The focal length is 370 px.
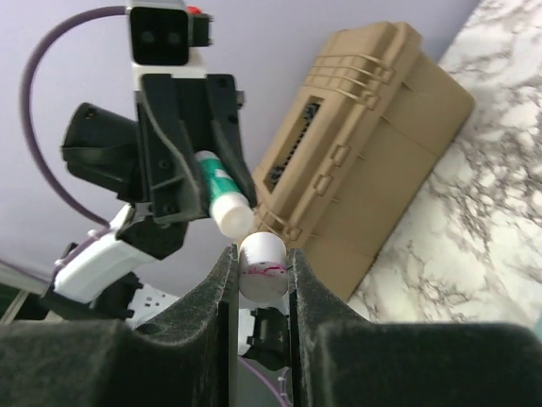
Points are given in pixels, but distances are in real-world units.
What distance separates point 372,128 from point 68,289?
46.7 cm

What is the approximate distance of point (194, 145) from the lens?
26.0cm

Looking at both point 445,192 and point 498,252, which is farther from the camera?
point 445,192

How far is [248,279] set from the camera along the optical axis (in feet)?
0.38

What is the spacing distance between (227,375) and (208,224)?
2.617ft

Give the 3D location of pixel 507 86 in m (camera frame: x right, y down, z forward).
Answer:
(0.354, -0.175, 0.536)

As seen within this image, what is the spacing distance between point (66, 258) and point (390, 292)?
0.47 m

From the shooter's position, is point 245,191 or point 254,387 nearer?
point 245,191

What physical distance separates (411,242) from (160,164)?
453 millimetres

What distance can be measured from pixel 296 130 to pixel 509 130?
12.61 inches

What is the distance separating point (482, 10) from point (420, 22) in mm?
110

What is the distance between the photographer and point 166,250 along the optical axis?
0.41 m

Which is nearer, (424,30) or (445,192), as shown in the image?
(445,192)

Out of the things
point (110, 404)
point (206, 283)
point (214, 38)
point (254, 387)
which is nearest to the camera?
point (110, 404)

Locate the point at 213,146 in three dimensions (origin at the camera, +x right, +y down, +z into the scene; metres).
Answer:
(-0.039, -0.039, 0.256)

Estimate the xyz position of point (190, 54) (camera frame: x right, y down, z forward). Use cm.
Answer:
(-6.1, -11.3, 28.2)

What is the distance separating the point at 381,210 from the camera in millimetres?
597

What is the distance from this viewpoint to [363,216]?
1.936ft

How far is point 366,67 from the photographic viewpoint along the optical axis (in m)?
0.50

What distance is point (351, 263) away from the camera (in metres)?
0.62

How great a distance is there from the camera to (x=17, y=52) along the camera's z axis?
0.65m

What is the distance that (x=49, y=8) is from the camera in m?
0.63

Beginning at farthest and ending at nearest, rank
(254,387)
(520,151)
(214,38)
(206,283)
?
(254,387) → (214,38) → (520,151) → (206,283)
